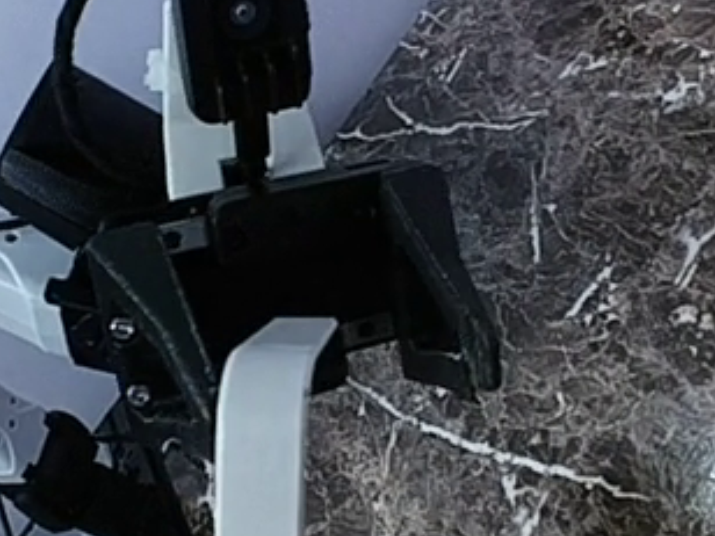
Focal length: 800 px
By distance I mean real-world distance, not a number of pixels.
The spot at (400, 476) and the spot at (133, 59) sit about 491 mm from each other.
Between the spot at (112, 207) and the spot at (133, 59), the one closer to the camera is the spot at (112, 207).
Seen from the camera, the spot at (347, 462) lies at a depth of 528 mm.
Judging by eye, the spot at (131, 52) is 742 mm from the camera.
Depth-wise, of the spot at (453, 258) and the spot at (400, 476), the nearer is the spot at (453, 258).
